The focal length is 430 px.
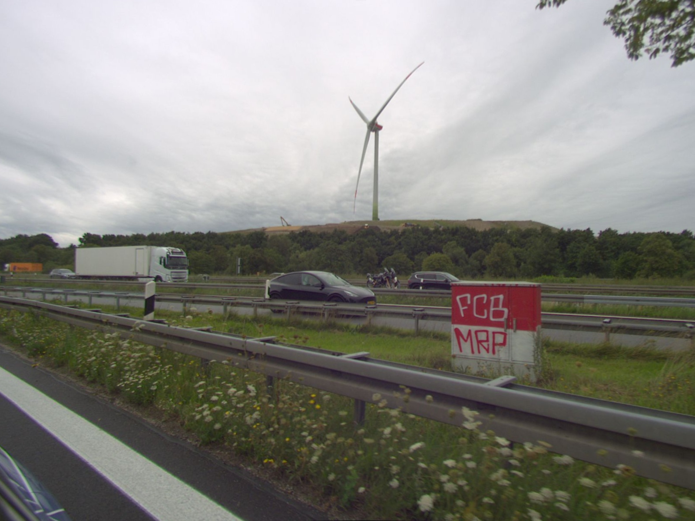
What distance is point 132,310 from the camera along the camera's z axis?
56.0 ft

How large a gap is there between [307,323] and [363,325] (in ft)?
5.07

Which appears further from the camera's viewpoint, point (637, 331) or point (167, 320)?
point (167, 320)

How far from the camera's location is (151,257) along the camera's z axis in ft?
142

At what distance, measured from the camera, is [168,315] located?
15424mm

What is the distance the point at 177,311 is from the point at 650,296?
2863 centimetres

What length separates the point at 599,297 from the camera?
2930cm

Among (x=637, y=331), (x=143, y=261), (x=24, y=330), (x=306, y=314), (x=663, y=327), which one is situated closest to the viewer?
(x=663, y=327)

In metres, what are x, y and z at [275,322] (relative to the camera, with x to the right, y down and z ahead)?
(-2.11, 1.75, 12.76)

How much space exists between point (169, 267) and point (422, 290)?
3067cm

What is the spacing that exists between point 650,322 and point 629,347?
626 mm

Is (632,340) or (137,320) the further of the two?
(137,320)

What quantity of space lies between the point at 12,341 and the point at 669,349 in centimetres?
1223

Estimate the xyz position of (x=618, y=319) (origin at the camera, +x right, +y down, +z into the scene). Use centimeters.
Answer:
(534, 114, 835)

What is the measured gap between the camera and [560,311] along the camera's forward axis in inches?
683

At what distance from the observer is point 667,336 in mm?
7506

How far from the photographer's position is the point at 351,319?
36.4ft

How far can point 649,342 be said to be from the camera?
7602mm

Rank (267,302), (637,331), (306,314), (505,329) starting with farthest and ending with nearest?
(267,302), (306,314), (637,331), (505,329)

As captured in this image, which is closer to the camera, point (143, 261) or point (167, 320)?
point (167, 320)

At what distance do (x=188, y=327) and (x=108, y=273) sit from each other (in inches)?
1550

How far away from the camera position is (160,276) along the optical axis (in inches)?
1724

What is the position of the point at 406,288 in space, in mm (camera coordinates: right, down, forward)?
(3169, 1427, 23162)
